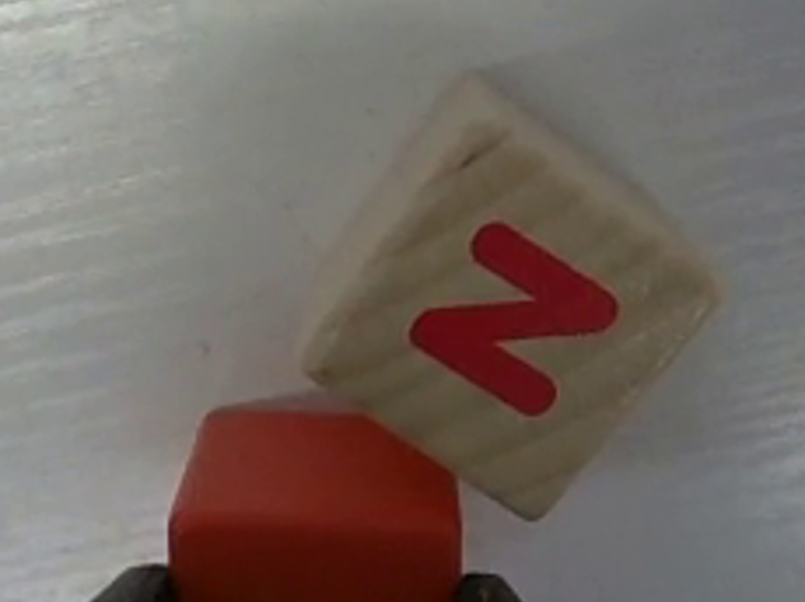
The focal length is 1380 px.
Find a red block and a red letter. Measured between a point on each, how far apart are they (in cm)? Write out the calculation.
Red block: pixel (316, 530), depth ≈ 14.1 cm
Red letter: pixel (463, 337), depth ≈ 13.2 cm
Gap across the image ≈ 2.4 cm
Depth gap = 14.1 − 13.2 = 0.9 cm
Distance = √(gap across the image² + depth gap²) = √(2.4² + 0.9²) = 2.6 cm
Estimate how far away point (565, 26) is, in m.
0.148
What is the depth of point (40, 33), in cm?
14.9
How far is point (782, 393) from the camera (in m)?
0.164
